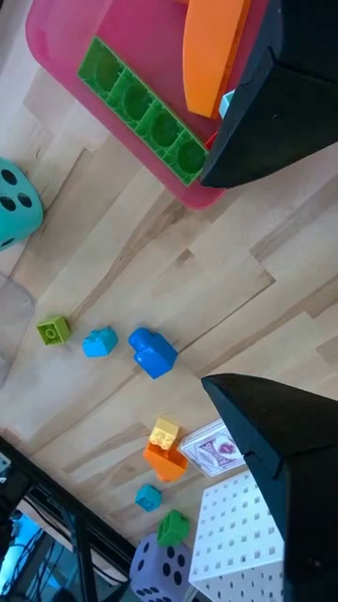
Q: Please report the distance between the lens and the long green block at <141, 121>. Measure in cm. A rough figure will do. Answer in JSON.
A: {"answer_cm": 25}
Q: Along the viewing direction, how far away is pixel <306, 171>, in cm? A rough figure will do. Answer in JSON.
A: {"answer_cm": 26}
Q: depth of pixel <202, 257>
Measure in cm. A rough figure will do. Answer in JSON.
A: {"answer_cm": 32}
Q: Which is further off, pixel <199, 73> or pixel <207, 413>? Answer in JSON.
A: {"answer": "pixel <207, 413>"}
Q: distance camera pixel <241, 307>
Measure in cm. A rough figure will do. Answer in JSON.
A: {"answer_cm": 33}
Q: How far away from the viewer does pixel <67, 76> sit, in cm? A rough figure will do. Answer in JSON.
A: {"answer_cm": 28}
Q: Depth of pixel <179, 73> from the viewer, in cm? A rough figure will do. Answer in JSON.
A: {"answer_cm": 26}
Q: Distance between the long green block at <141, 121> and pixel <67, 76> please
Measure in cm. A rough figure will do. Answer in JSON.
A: {"answer_cm": 10}
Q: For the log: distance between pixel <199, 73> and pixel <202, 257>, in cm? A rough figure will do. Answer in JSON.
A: {"answer_cm": 16}
